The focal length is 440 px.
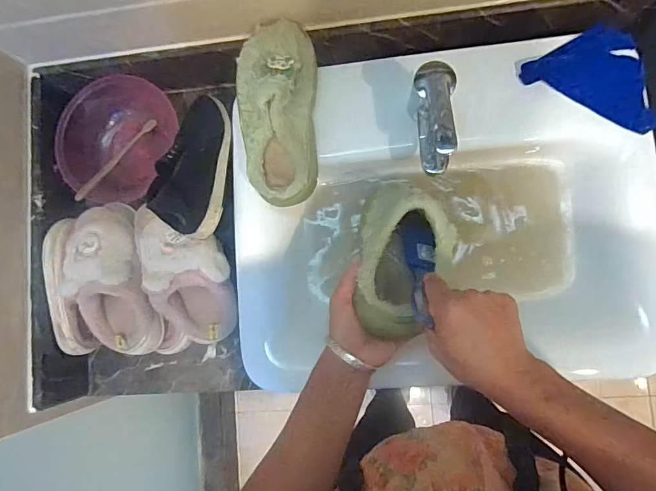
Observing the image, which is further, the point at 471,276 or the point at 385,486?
the point at 471,276

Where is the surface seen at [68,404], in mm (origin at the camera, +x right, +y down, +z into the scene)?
(-383, 236, 660)

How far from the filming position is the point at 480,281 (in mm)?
602

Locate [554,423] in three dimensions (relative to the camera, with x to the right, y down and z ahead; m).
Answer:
(0.168, 0.132, 0.316)

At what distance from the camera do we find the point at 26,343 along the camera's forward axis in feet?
2.011

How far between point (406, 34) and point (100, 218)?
0.498 meters

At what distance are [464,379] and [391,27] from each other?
0.480 meters

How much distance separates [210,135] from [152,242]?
6.29 inches

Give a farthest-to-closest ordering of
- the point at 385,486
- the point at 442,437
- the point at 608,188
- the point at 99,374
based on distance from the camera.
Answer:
the point at 99,374 → the point at 608,188 → the point at 442,437 → the point at 385,486

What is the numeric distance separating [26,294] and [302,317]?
38.6 cm

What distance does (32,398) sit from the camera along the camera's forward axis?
1.994 ft

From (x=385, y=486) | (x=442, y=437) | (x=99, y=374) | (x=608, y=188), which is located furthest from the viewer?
(x=99, y=374)

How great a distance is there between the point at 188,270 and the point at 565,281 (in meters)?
0.497

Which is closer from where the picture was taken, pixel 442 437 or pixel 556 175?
pixel 442 437

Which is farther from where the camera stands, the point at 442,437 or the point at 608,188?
the point at 608,188

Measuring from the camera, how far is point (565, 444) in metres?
0.312

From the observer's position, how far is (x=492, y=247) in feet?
1.984

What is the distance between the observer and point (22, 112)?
2.145ft

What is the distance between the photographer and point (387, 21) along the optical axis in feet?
1.964

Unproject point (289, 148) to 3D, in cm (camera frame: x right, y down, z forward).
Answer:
(-4.7, -12.2, 55.6)

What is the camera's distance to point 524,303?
582 millimetres

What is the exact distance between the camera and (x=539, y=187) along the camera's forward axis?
0.586 meters

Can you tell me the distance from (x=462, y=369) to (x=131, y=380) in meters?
0.538
